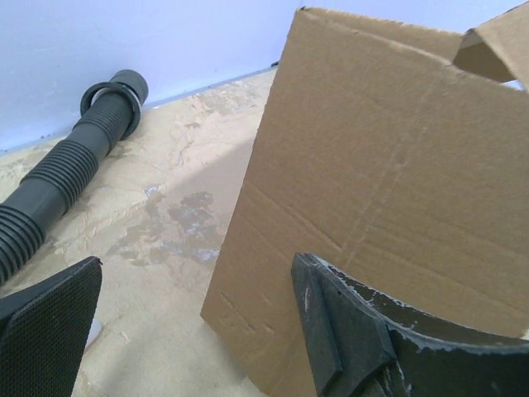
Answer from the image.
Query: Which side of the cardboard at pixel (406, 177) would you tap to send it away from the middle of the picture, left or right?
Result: Left.
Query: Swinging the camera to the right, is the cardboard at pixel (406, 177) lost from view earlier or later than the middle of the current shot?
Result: Later.
